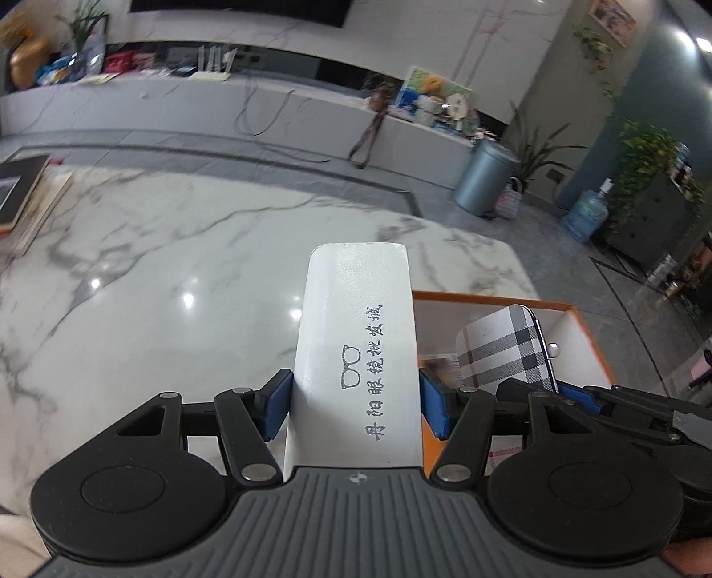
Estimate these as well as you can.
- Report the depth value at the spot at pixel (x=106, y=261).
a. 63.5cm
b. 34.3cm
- b
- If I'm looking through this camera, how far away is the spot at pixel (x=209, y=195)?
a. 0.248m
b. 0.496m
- b
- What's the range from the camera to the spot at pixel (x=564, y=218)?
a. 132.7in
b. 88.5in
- b
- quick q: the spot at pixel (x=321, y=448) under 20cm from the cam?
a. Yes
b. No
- a
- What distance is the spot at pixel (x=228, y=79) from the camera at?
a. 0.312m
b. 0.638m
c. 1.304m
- c
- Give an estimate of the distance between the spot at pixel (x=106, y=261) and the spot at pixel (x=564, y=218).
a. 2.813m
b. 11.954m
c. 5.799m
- a
